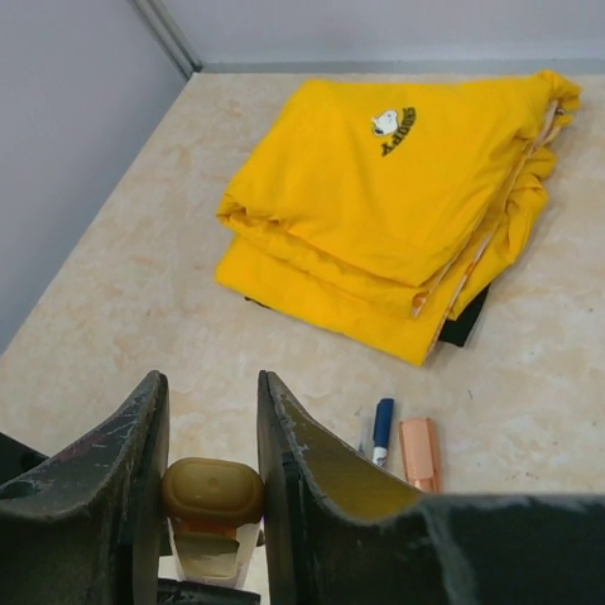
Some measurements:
Prompt: i wonder if the yellow cloth is wider than 0.43 m
Answer in JSON.
Response: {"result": false}

Prompt: From where this photo was taken, how far away is the yellow cloth (meters)? Answer in JSON.
Response: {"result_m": 0.509}

